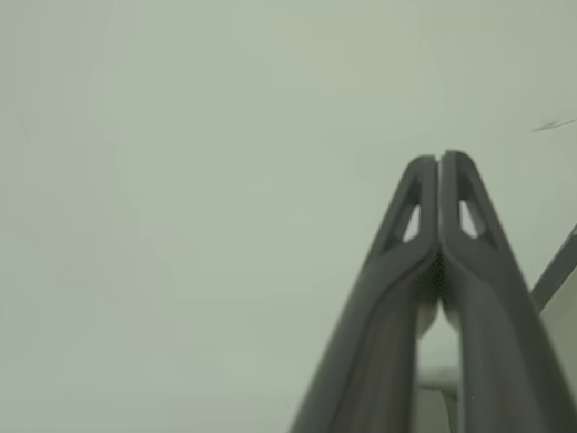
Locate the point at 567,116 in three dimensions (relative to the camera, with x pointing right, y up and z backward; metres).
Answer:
(0.354, 0.126, -0.648)

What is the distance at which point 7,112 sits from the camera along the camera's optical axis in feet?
2.068

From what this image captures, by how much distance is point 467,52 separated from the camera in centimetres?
58.2

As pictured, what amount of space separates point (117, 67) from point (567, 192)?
1.987 feet

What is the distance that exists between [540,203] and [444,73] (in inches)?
11.42

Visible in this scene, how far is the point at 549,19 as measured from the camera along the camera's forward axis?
1.772 feet

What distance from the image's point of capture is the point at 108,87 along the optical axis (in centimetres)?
61.3

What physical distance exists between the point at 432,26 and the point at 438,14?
15mm

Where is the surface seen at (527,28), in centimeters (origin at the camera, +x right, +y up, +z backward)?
(25.9, 20.5, -55.3)

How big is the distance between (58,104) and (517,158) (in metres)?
0.542

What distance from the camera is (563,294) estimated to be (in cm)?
82.1

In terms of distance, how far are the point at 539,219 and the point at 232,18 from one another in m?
0.534

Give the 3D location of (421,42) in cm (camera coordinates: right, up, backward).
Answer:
(14.2, 18.9, -57.5)

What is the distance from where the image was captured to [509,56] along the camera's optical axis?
58.3 centimetres

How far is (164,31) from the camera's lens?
1.858 ft

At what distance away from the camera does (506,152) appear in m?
0.687

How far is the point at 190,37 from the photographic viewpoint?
1.871 ft
